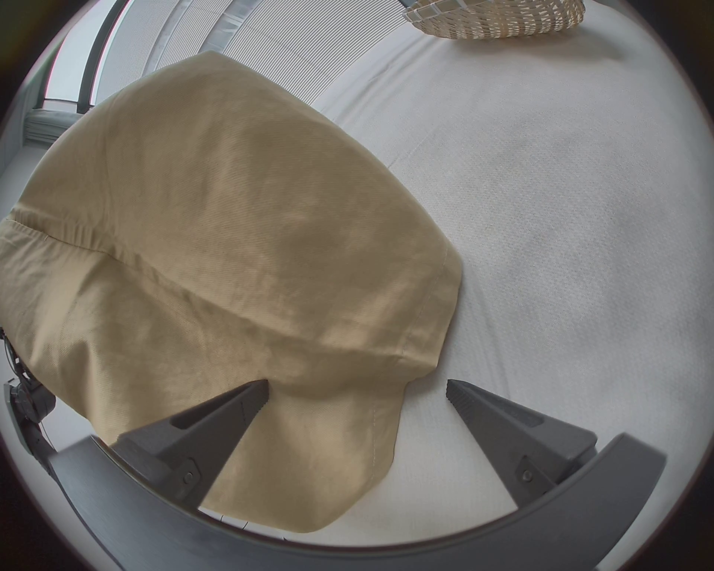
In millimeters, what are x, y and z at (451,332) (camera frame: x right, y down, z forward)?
(52, 25, 97)

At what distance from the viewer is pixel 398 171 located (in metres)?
0.15

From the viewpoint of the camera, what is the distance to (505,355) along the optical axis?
0.07 m

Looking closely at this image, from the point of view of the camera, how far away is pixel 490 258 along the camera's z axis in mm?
88

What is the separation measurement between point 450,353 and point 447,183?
0.11 m

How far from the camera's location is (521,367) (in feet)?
0.22

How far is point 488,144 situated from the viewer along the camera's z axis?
9.5cm

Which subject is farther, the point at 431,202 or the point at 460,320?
the point at 431,202

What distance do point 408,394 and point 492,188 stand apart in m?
0.13

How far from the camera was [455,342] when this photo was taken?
93 mm

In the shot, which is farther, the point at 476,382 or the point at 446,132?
the point at 446,132

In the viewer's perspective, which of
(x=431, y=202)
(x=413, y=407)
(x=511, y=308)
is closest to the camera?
(x=511, y=308)

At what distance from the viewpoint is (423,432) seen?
90 millimetres

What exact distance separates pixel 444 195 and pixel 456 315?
78 millimetres

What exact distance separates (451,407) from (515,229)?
99mm

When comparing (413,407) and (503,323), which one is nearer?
(503,323)

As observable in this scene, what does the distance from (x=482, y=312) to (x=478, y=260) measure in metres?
0.03

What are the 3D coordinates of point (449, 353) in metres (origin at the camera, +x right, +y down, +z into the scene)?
(0.050, 0.036, 0.094)

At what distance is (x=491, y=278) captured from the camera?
86mm

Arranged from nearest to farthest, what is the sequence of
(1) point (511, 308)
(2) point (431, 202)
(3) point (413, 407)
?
1. (1) point (511, 308)
2. (3) point (413, 407)
3. (2) point (431, 202)

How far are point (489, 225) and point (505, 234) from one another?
1.1 cm

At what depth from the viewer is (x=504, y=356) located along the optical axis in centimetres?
7.4

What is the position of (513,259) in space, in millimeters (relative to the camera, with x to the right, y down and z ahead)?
(78, -13, 79)
